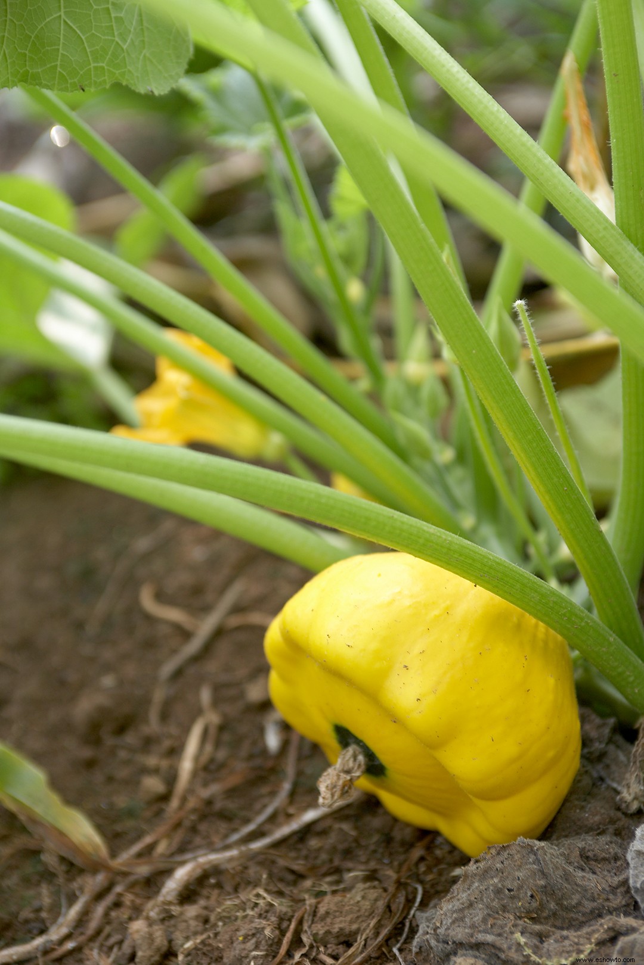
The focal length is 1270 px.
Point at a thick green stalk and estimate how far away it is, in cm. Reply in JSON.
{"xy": [222, 271], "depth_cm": 48.9}
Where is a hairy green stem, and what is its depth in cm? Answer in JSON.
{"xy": [503, 479], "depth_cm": 44.3}
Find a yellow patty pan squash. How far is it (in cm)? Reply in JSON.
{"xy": [430, 695], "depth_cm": 39.3}
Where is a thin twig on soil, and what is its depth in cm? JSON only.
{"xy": [238, 852], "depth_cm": 45.9}
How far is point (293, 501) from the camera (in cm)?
38.2
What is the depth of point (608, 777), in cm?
42.7
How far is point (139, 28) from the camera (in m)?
0.435
